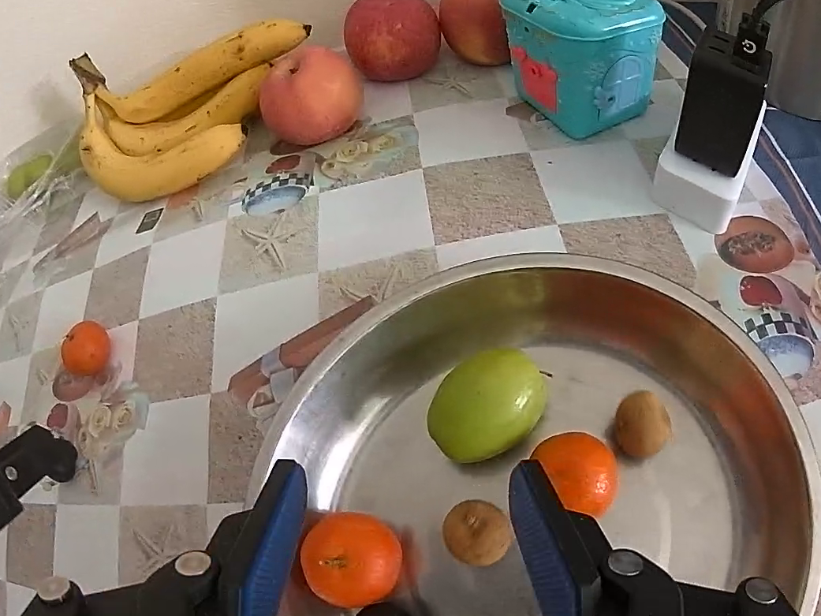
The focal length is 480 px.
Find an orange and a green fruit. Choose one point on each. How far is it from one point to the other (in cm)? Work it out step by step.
Orange: at (579, 461), depth ≈ 16.0 cm
Green fruit: at (491, 401), depth ≈ 17.5 cm
Gap in the image plane ≈ 3.6 cm
Depth gap = 17.5 - 16.0 = 1.5 cm
Straight-line distance = sqrt(gap in the image plane^2 + depth gap^2) = sqrt(3.6^2 + 1.5^2) = 3.9 cm
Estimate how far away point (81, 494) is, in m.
0.242
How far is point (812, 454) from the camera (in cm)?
13.3
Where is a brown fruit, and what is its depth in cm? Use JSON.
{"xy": [474, 529], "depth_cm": 16.8}
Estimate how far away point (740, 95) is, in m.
0.152
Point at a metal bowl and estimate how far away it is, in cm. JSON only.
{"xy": [723, 508], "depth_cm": 16.1}
